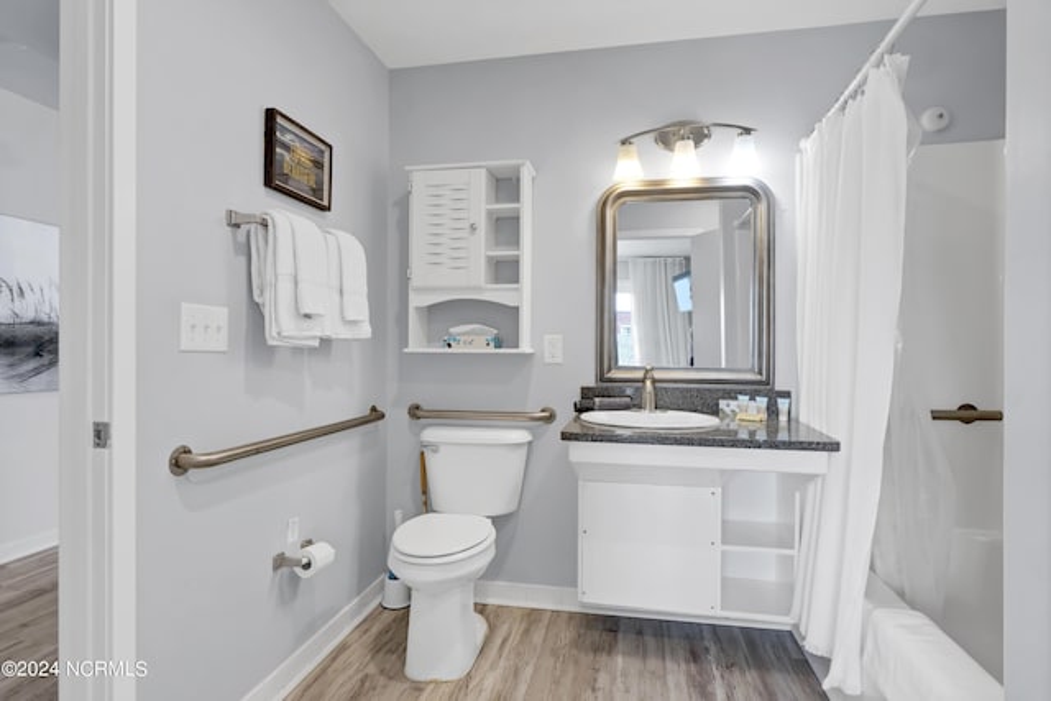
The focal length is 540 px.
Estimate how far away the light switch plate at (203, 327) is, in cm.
148.3
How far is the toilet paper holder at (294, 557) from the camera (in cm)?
180.8
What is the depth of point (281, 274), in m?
1.646
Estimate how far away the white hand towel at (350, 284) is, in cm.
188.1
